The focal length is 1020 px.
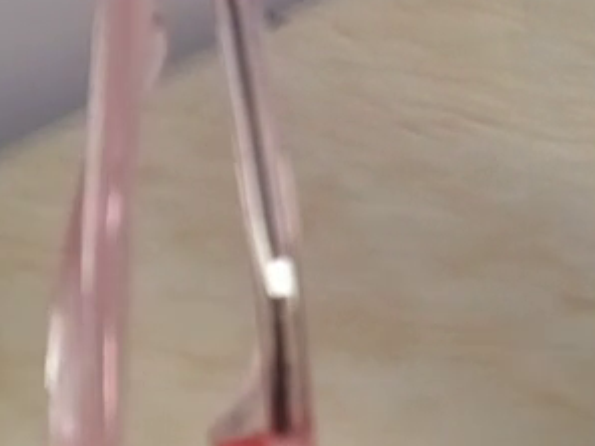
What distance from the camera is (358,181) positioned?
1.858 ft

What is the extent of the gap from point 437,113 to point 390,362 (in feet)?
0.667

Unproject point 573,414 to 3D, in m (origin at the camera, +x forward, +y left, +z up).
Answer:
(0.407, -0.112, -0.078)

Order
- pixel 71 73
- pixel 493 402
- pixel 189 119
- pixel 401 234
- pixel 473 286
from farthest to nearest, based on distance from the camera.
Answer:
pixel 71 73
pixel 189 119
pixel 401 234
pixel 473 286
pixel 493 402

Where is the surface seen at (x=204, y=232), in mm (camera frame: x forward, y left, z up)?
(560, 51, -5)

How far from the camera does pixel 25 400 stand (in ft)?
1.575

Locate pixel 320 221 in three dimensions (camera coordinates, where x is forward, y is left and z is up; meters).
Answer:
(0.546, -0.012, 0.001)

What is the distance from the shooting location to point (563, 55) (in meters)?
0.627

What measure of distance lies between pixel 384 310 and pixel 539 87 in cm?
20.3

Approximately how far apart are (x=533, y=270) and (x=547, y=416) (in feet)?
0.300

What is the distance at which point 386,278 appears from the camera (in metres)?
0.498

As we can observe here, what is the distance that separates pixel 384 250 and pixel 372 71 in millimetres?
185

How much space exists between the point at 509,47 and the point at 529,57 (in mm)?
20

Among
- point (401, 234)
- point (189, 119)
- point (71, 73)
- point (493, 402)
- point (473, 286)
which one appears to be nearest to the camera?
point (493, 402)

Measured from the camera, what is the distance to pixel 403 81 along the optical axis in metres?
0.643

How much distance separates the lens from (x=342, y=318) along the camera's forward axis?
18.95 inches

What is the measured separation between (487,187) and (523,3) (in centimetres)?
21.5

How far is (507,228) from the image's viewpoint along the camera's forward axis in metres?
0.508

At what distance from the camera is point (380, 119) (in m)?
0.612

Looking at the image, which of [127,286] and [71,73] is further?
[71,73]

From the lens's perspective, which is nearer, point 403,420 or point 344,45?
point 403,420

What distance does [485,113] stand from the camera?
595mm

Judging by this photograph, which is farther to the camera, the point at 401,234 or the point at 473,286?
the point at 401,234
